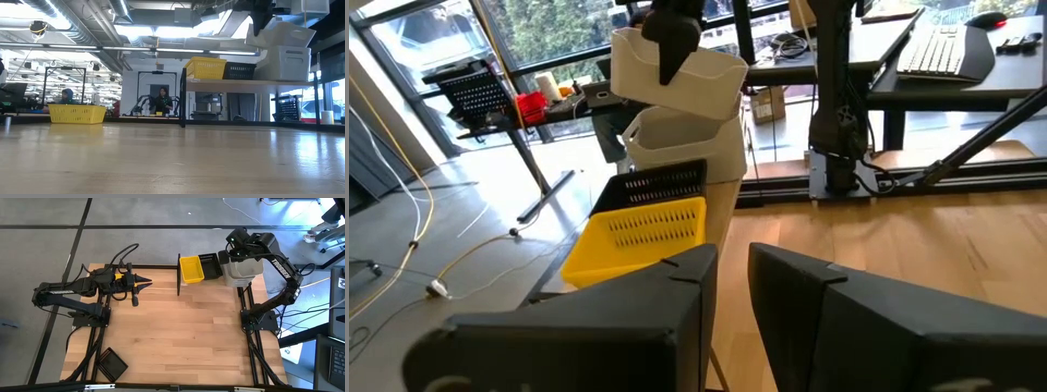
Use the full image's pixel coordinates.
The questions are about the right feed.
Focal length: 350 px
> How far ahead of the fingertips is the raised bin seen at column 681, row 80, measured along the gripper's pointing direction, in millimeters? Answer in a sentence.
In the gripper's forward direction, the gap from the tips to the raised bin seen at column 681, row 80 measures 420 millimeters.
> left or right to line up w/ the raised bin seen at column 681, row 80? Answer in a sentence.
To grasp the raised bin seen at column 681, row 80, the jaws have to slide left.
